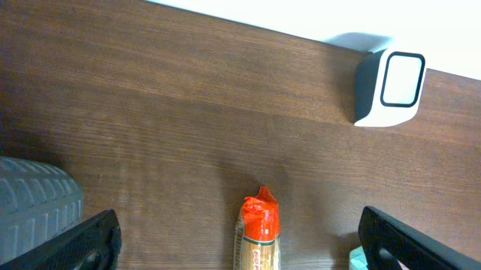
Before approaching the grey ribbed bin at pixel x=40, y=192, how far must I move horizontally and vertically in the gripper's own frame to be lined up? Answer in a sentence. Move the gripper 19.2 cm to the left and 7.9 cm down.
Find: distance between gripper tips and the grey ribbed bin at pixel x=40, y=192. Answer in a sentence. The fingertips are 23.6 cm from the grey ribbed bin at pixel x=40, y=192.
